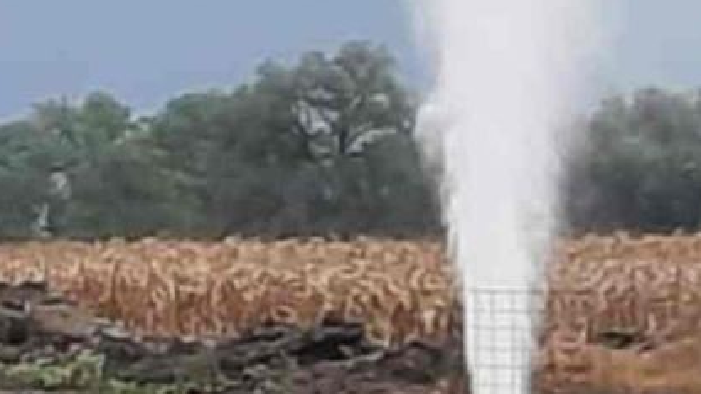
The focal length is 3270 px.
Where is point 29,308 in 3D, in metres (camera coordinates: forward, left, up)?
(27.76, 2.71, -0.94)

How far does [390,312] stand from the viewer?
27.6 meters

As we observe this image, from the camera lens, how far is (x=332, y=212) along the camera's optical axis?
1970 inches

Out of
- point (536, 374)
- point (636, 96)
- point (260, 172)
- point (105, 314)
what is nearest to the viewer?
point (536, 374)

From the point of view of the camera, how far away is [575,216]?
3733cm

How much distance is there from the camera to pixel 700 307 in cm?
2739

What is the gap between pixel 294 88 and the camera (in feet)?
186

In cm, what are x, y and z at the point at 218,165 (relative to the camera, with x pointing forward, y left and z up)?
(5507, 222, 53)

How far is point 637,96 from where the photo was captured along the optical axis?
45.3 meters

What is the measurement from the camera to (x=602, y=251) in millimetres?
34862

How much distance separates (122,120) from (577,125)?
35.6 metres

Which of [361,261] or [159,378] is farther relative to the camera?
[361,261]

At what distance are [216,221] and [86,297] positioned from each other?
21224mm

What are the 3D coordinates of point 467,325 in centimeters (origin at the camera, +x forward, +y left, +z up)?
(2080, -74, -82)

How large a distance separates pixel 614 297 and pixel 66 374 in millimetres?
5753

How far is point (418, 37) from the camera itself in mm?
22679

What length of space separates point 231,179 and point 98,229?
250cm

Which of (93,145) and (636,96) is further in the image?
(93,145)

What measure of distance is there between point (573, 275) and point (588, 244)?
6.35 metres

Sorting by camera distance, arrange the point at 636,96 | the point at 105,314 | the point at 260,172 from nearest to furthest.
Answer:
the point at 105,314 < the point at 636,96 < the point at 260,172

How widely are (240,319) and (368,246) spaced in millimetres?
8130

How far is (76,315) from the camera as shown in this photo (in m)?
28.3

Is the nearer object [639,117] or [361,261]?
[361,261]
